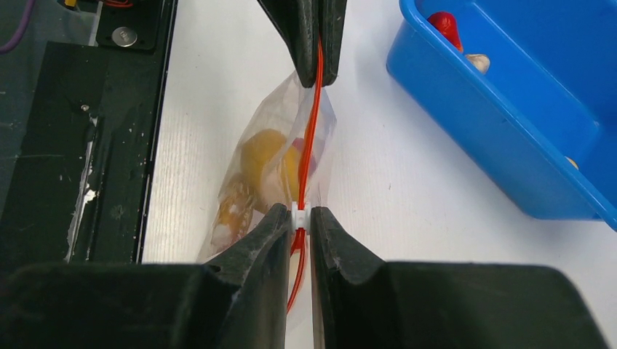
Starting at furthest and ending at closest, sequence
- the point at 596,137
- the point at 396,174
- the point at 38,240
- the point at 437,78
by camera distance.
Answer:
1. the point at 596,137
2. the point at 396,174
3. the point at 437,78
4. the point at 38,240

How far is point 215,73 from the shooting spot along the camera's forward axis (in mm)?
422

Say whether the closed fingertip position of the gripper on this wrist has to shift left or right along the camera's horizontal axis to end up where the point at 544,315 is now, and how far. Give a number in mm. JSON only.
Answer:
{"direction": "right", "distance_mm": 26}

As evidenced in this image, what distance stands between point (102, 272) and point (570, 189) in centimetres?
46.0

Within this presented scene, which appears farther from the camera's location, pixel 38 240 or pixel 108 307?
pixel 38 240

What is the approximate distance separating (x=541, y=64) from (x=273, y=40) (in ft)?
1.544

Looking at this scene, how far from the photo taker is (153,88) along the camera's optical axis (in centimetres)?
39.9

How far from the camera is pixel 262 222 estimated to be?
0.118m

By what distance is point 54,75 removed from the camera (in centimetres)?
37.7

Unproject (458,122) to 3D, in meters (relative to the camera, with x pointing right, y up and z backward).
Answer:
(0.209, 0.070, -0.430)

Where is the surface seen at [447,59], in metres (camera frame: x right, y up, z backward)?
(0.162, 0.130, -0.358)

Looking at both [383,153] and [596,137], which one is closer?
[383,153]

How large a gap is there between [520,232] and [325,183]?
0.298 m

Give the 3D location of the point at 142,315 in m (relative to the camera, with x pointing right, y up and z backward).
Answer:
(-0.016, -0.014, -0.031)

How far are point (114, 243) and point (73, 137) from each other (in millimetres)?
136

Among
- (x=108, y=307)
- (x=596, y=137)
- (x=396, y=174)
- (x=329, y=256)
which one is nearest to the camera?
(x=108, y=307)

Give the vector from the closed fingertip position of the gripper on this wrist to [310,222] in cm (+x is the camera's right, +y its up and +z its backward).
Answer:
(0.4, -0.4, 0.8)

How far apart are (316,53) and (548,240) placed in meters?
0.488

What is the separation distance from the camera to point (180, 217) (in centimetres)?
36.3

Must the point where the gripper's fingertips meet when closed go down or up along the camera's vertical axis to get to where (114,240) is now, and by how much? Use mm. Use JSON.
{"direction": "down", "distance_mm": 56}

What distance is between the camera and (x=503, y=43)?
546 mm

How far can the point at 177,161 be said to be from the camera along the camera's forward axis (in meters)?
0.380

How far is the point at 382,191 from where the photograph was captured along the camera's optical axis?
423 mm

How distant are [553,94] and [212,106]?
566mm

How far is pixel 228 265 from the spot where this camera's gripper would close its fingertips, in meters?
0.073

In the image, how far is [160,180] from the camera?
14.59 inches

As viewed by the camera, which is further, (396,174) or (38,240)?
(396,174)
